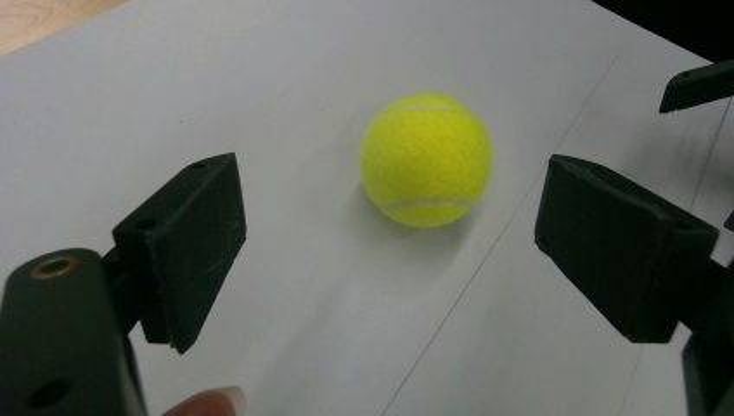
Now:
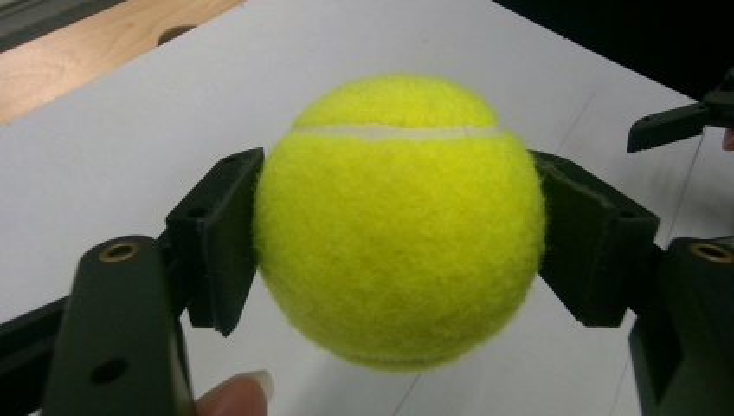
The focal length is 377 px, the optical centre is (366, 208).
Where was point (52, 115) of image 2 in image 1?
[40, 57]
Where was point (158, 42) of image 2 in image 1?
out of view
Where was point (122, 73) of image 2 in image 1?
[116, 16]
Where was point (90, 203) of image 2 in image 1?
[84, 151]
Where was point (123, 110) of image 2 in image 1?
[118, 54]
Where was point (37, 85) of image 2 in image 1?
[22, 27]
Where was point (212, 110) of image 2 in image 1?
[213, 58]
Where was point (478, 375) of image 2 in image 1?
[492, 339]
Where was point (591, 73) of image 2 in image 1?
[614, 36]
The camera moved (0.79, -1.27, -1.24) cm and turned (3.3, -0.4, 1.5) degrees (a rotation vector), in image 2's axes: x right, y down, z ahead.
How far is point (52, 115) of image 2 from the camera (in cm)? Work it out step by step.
Same point in image 1: (40, 57)
Lens distortion: small
With the camera's turn undone = (40, 57) rotated by (-3.3, 0.4, -1.5) degrees = (48, 91)
Shift in y = 91 - 115 = -24 px
Pixels from centre = 91 - 208 = -117 px
Depth = (focal length * move down - pixels from centre * move ahead) / shift = (377 * (-1.27) - (-117) * (-1.24)) / (-24) = (-478.79 - 145.08) / (-24) = -623.87 / (-24) = 26.0 cm
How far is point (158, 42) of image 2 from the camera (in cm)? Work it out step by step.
Same point in image 1: out of view, so can't triangulate
Depth ~ 33.6 cm
